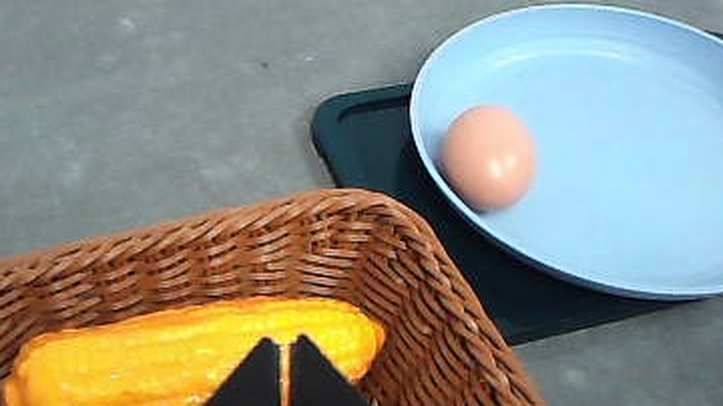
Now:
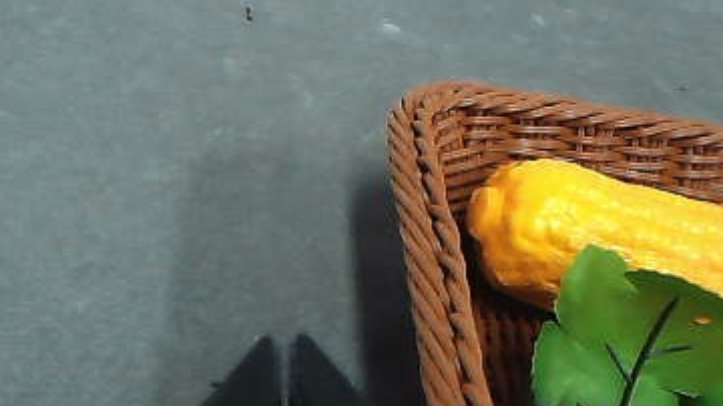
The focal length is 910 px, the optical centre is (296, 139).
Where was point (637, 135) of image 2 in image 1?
[153, 252]
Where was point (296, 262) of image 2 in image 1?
out of view
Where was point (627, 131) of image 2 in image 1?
[143, 253]
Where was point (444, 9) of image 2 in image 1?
[28, 48]
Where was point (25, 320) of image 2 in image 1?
out of view
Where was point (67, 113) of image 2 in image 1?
out of view
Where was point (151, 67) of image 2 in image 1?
out of view
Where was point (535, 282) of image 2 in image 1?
out of view
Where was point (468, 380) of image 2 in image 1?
out of view
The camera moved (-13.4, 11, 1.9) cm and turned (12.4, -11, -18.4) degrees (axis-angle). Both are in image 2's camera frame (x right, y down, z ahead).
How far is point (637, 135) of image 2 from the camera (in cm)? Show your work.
Match in image 1: (153, 252)
Lens distortion: small
Without the rotation = (153, 252) rotated by (-12.4, 11, 18.4) degrees = (263, 429)
Disparity in x = 263 − 637 = -374 px
Pixels from centre = 263 − 296 = -33 px
Depth = (focal length × move right − pixels from centre × move ahead) ÷ disparity = (910 × (-13.4) − (-33) × 1.9) ÷ (-374) = (-12194 − (-62.7)) ÷ (-374) = -12131.3 ÷ (-374) = 32.4 cm
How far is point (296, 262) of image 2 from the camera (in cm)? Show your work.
Match in image 1: out of view, so can't triangulate
Depth ≈ 32.5 cm
